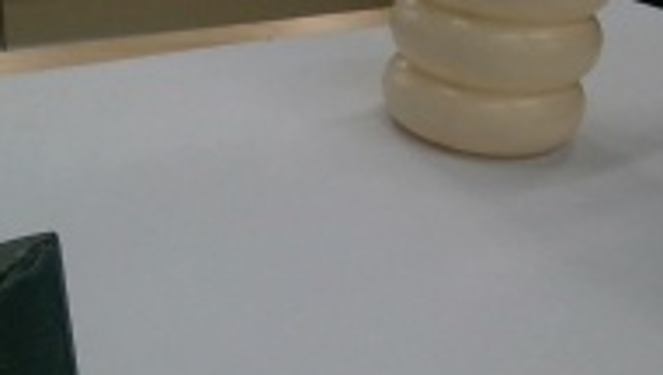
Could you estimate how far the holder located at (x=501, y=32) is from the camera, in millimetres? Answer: 330 millimetres
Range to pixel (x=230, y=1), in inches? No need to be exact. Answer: 70 inches
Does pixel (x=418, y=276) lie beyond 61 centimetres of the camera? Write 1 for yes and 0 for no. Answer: 0
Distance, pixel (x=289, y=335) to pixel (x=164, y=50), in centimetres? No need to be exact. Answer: 33 centimetres
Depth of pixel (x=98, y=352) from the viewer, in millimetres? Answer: 213 millimetres
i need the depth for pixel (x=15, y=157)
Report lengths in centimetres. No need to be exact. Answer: 32 centimetres
